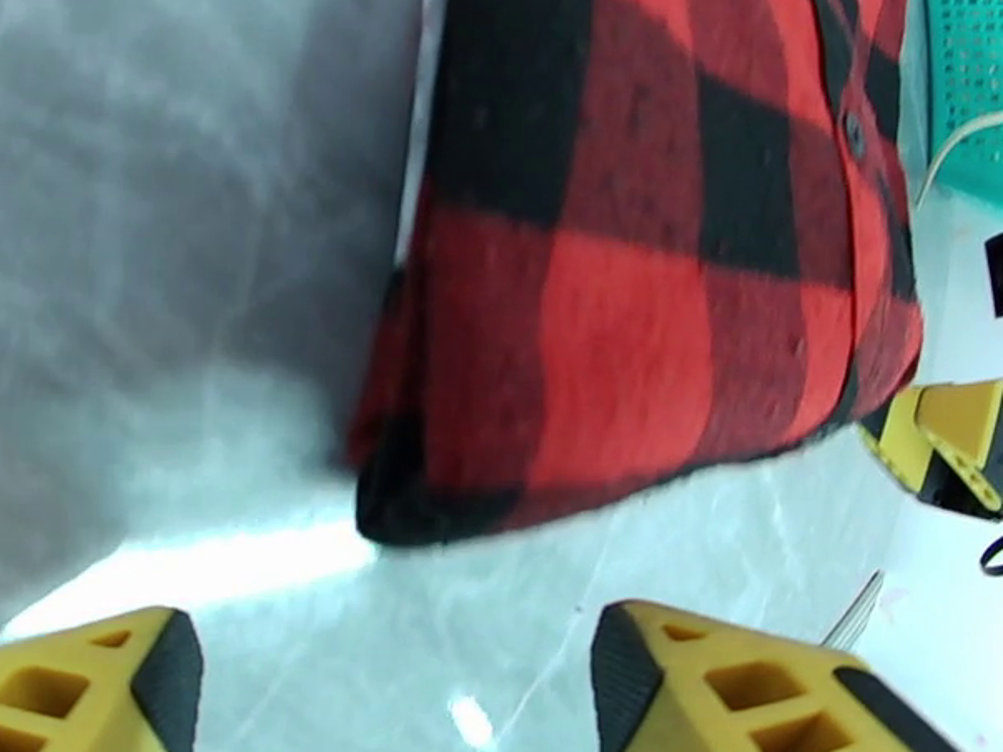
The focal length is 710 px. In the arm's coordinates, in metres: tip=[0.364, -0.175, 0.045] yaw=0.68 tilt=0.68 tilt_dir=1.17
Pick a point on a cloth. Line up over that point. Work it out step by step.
Cloth: at (656, 283)
Going straight down, the gripper lands at: (286, 529)
Gap right in the picture ~ 0.048 m
Gap up in the picture ~ 0.046 m
Picture right, in the arm's axes = (cos(yaw), sin(yaw)) = (cos(0.68), sin(0.68)) = (0.778, 0.629)
Picture up, in the arm's axes = (-sin(yaw), cos(yaw)) = (-0.629, 0.778)
Move = gap right * picture right + gap up * picture up = 0.048 * (0.778, 0.629) + 0.046 * (-0.629, 0.778) = (0.008, 0.066) m
New position = tip + move = (0.364, -0.175) + (0.008, 0.066) = (0.372, -0.109) m
Length of the move = sqrt(0.008**2 + 0.066**2) = 0.066 m
Lined up already (within 0.02 m)? 0.066 >= 0.02, so no
